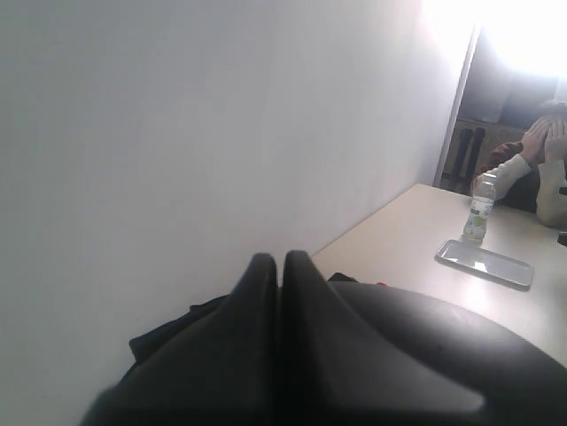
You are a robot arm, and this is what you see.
Q1. is the surface at [66, 244] behind the surface at [415, 223] depth-wise
Yes or no?
A1. No.

Q2. At what distance from the camera does the surface at [539, 220] appear? I need it in cm.
A2. About 113.3 cm.

Q3. Could you figure out which of the surface at [382, 51] and the surface at [90, 263] is farther away?
A3. The surface at [382, 51].

Q4. Tell me the distance from the viewpoint to the surface at [67, 38]. I need it in cm.
A4. About 31.3 cm.

